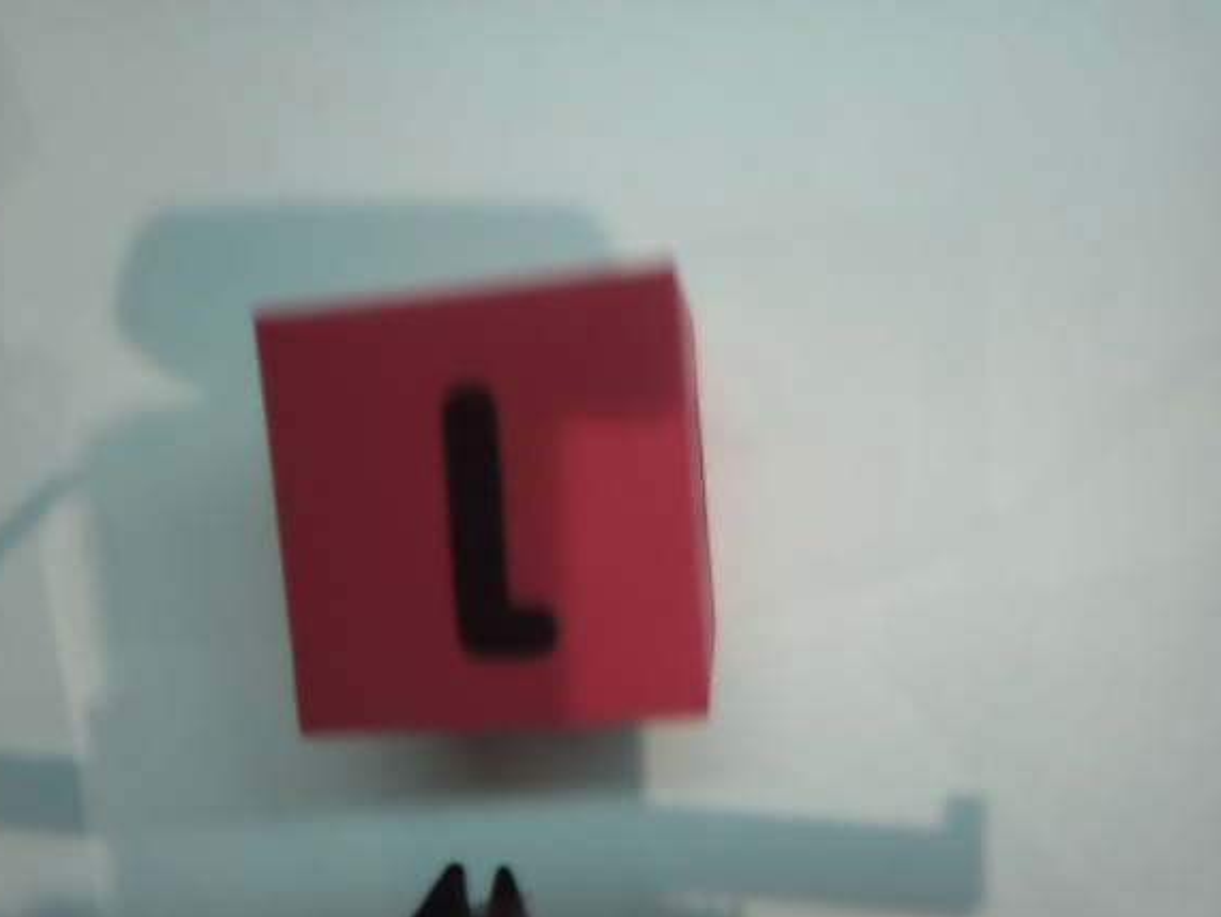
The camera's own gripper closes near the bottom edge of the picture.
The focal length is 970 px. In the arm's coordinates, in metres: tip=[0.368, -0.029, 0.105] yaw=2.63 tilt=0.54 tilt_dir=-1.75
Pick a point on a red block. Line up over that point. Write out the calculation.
Red block: at (485, 515)
Spot straight below the gripper: (596, 743)
Error right in the picture ≈ -0.005 m
Error up in the picture ≈ 0.039 m
Picture right, in the arm's axes = (cos(yaw), sin(yaw)) = (cos(2.63), sin(2.63)) = (-0.872, 0.490)
Picture up, in the arm's axes = (-sin(yaw), cos(yaw)) = (-0.490, -0.872)
Move = error right * picture right + error up * picture up = -0.005 * (-0.872, 0.490) + 0.039 * (-0.490, -0.872) = (-0.015, -0.036) m
Target = tip + move = (0.368, -0.029) + (-0.015, -0.036) = (0.353, -0.065) m
Distance to move = sqrt((-0.015)^2 + (-0.036)^2) = 0.039 m
Lined up before moving (within 0.02 m)? 0.039 >= 0.02, so no
